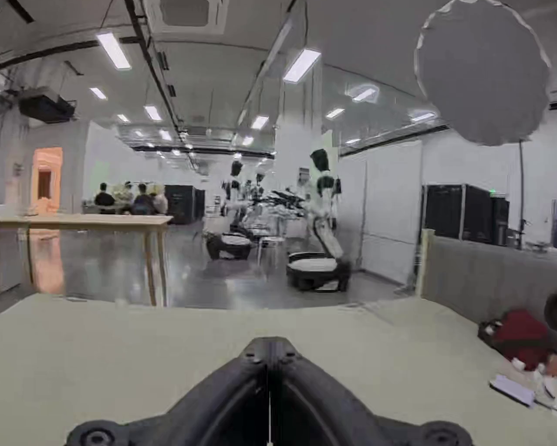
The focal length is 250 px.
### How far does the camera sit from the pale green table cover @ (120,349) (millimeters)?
572 millimeters

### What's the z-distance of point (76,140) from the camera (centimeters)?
494.5 centimeters

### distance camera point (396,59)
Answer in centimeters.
524.8 centimeters

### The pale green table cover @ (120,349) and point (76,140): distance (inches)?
279.4 inches

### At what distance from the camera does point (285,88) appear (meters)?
5.848 meters

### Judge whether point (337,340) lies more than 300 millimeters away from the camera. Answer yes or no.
Yes

